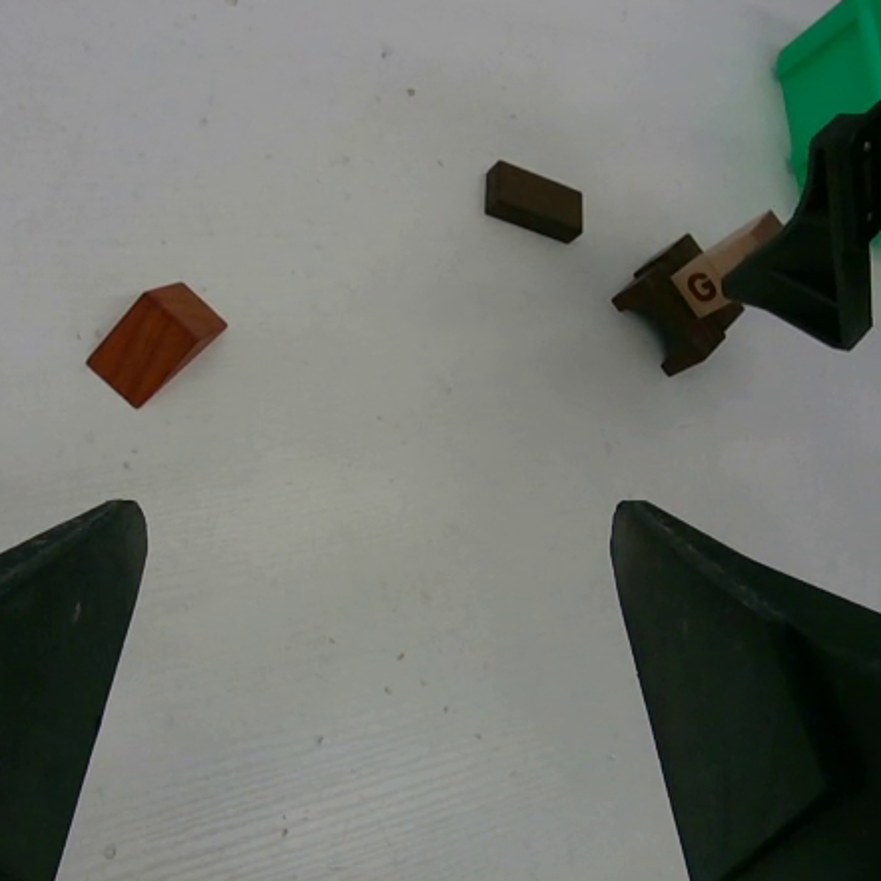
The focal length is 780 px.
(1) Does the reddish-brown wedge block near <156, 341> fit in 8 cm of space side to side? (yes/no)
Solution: Yes
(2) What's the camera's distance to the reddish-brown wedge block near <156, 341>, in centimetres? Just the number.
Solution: 33.0
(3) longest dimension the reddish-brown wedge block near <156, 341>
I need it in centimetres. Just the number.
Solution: 5.5
